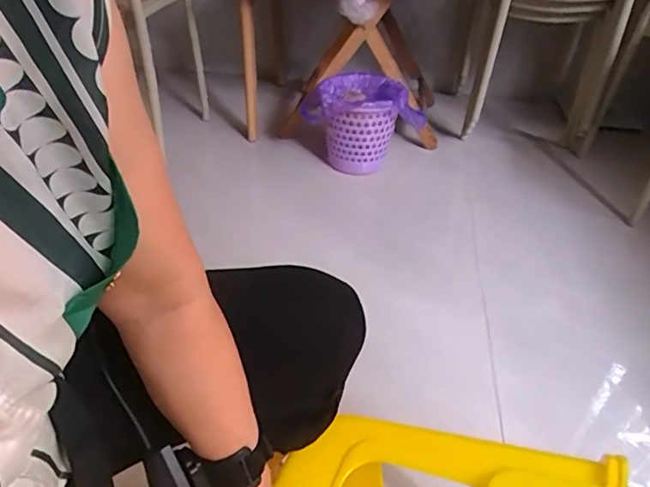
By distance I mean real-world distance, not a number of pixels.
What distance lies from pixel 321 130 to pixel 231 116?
1.029ft

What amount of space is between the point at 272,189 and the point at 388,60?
49.4 cm

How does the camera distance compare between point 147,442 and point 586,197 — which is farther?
point 586,197

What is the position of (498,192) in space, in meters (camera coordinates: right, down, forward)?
(0.480, -0.141, 1.421)

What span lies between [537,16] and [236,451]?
1.48 m

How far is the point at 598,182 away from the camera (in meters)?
1.44

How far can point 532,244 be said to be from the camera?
1.31 m

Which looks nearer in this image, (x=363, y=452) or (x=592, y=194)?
(x=363, y=452)

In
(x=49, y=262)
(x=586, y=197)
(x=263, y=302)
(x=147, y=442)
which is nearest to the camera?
(x=49, y=262)

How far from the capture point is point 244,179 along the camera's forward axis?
1567 mm

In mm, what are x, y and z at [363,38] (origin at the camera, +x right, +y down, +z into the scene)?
(101, -545, 1365)

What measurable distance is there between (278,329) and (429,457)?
19.1 centimetres

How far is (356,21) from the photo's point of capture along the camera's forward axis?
50.63 inches

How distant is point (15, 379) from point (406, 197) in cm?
126.6

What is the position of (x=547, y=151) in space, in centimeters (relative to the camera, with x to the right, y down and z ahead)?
(66.8, -27.7, 154.4)

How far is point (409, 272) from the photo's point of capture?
1318 mm

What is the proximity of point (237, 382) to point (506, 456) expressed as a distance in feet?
0.89

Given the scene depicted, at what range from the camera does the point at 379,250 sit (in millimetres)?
1380

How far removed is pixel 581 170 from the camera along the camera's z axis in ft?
4.83

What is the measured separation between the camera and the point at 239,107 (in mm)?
1559

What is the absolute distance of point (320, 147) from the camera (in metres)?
1.78

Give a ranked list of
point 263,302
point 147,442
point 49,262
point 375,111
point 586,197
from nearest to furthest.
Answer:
point 49,262, point 147,442, point 263,302, point 375,111, point 586,197
